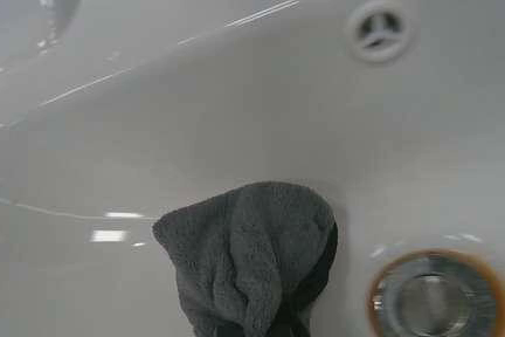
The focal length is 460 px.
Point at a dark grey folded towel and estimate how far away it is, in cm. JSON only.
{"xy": [251, 258], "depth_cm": 20.2}
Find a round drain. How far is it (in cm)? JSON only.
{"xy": [435, 305], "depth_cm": 22.7}
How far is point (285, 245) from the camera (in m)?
0.214
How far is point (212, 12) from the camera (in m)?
0.224
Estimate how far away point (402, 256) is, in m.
0.242
